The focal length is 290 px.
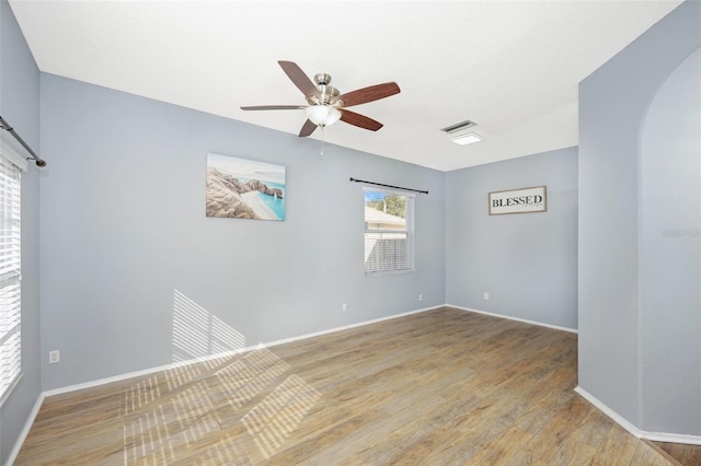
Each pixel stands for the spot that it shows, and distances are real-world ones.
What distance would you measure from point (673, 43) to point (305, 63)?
2.40 m

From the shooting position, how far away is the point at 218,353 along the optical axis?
10.6ft

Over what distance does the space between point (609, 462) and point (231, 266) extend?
3.47m

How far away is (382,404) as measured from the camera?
2381mm

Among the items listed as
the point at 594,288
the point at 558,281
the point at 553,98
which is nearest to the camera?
the point at 594,288

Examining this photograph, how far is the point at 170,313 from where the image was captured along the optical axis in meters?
2.96

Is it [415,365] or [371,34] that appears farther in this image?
[415,365]

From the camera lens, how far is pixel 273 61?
2.29 metres

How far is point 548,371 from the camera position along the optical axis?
2.96 metres

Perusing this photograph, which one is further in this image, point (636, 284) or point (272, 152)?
point (272, 152)

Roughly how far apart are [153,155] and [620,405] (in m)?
4.49

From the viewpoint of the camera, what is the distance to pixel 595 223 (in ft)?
7.81

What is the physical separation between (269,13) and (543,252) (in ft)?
15.7

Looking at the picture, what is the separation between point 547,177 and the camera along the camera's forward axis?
4559 millimetres

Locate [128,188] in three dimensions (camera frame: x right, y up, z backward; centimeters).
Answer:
(-211, 42, -278)

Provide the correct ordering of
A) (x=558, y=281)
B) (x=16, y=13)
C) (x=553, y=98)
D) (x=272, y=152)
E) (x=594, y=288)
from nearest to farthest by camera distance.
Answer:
(x=16, y=13) → (x=594, y=288) → (x=553, y=98) → (x=272, y=152) → (x=558, y=281)

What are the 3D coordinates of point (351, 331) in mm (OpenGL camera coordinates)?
(8, -1423, -4199)

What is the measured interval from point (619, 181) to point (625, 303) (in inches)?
35.0

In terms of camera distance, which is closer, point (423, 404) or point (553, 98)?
point (423, 404)

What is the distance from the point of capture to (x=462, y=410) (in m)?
2.29

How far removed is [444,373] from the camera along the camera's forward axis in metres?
2.92

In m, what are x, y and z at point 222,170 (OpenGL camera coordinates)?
(-1.43, 0.71, -3.28)

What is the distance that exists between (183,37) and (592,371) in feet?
13.3
